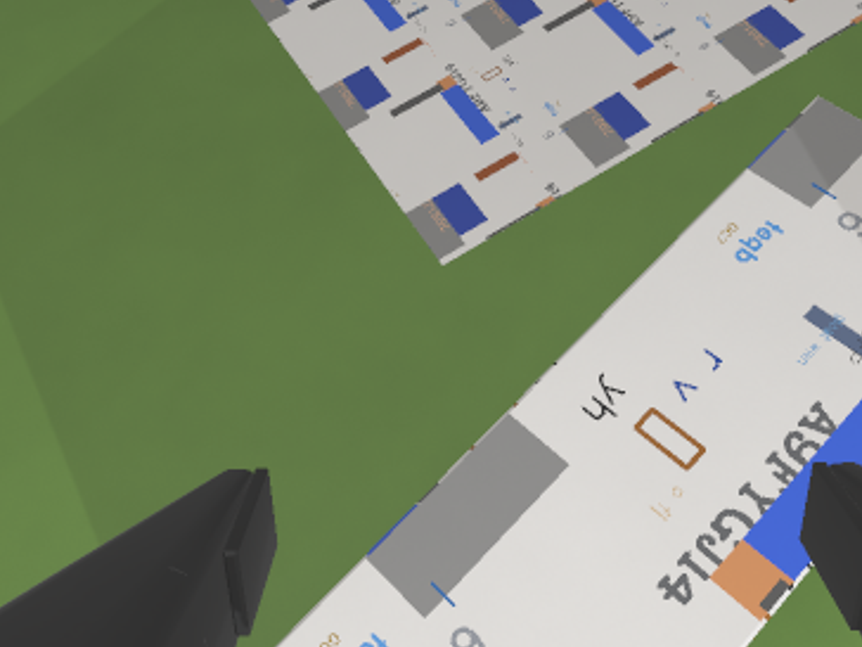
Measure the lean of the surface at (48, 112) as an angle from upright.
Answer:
90°
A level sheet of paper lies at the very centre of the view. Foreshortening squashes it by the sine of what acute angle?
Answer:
61°
